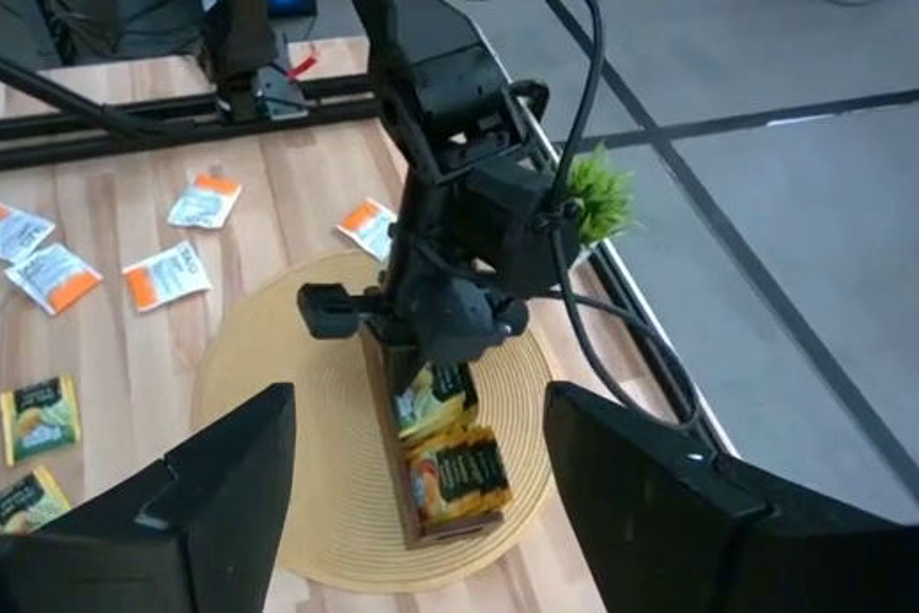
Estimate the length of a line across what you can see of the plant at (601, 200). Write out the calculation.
Real size: about 9.2 cm
Endpoints: (601, 146), (601, 240)
Size in pixels = 240 - 146 = 94 px
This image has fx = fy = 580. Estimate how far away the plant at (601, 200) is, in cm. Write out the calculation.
Depth = focal length * real size / size in pixels = 580 * 9.2 / 94 = 56.8 cm
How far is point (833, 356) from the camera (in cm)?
168.0
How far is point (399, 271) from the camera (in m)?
0.430
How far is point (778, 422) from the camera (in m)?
1.555
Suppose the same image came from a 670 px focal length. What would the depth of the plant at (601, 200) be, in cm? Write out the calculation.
Depth = focal length * real size / size in pixels = 670 * 9.2 / 94 = 65.6 cm
